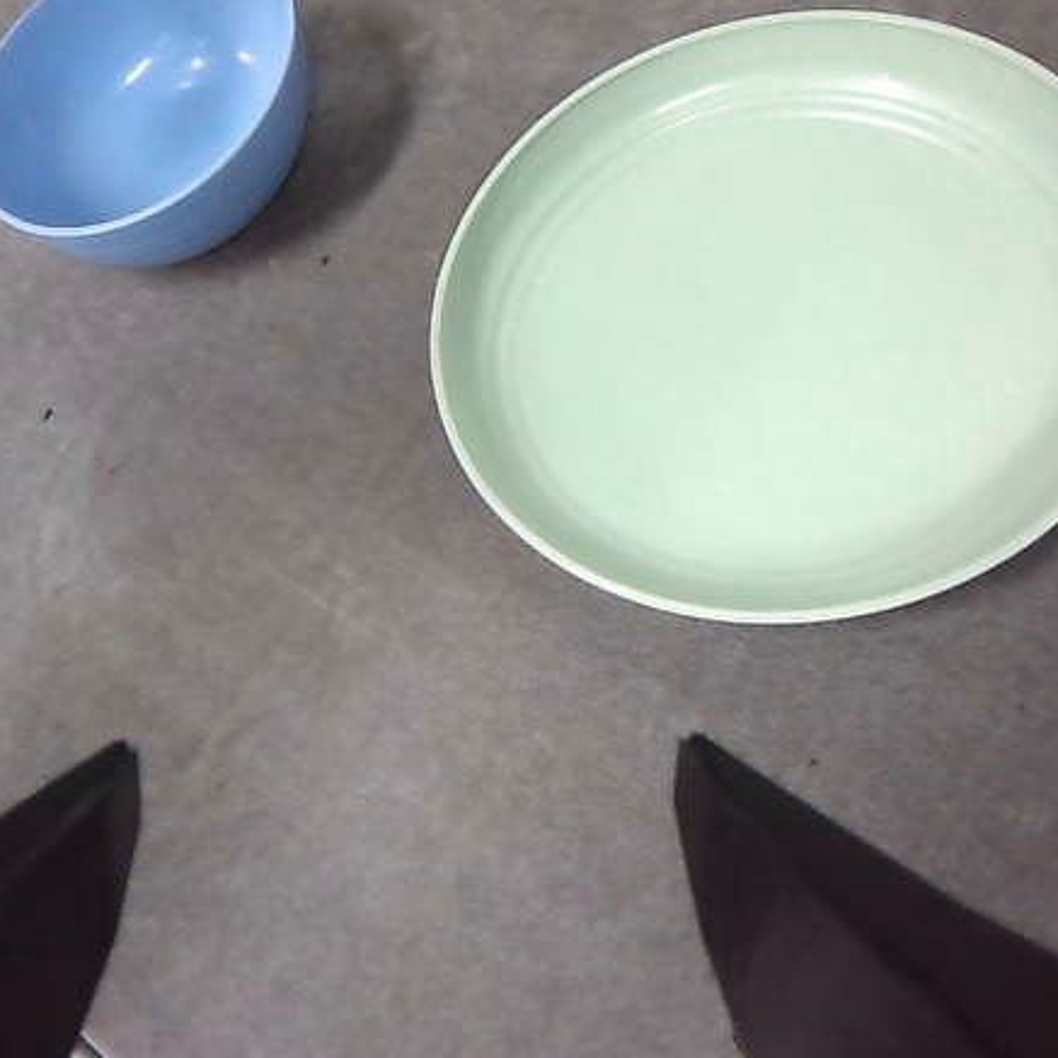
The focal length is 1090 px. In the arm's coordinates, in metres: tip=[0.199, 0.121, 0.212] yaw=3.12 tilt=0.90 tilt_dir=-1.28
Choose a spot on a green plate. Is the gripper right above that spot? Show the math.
Green plate: at (797, 308)
Where the gripper would land: (668, 944)
Offset right in the picture ≈ 0.058 m
Offset up in the picture ≈ 0.180 m
Picture right, in the arm's axes = (cos(yaw), sin(yaw)) = (cos(3.12), sin(3.12)) = (-1.000, 0.022)
Picture up, in the arm's axes = (-sin(yaw), cos(yaw)) = (-0.022, -1.000)
Move = offset right · picture right + offset up · picture up = 0.058 · (-1.000, 0.022) + 0.180 · (-0.022, -1.000) = (-0.062, -0.179) m
Target = tip + move = (0.199, 0.121) + (-0.062, -0.179) = (0.137, -0.058) m
Length of the move = √((-0.062)² + (-0.179)²) = 0.189 m
Lined up (within 0.02 m)? 0.189 ≥ 0.02, so no
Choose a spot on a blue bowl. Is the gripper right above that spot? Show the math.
Blue bowl: at (134, 117)
Where the gripper would land: (668, 944)
Offset right in the picture ≈ -0.182 m
Offset up in the picture ≈ 0.322 m
Picture right, in the arm's axes = (cos(yaw), sin(yaw)) = (cos(3.12), sin(3.12)) = (-1.000, 0.022)
Picture up, in the arm's axes = (-sin(yaw), cos(yaw)) = (-0.022, -1.000)
Move = offset right · picture right + offset up · picture up = -0.182 · (-1.000, 0.022) + 0.322 · (-0.022, -1.000) = (0.175, -0.326) m
Target = tip + move = (0.199, 0.121) + (0.175, -0.326) = (0.374, -0.205) m
Length of the move = √(0.175² + (-0.326)²) = 0.370 m
Lined up (within 0.02 m)? 0.370 ≥ 0.02, so no
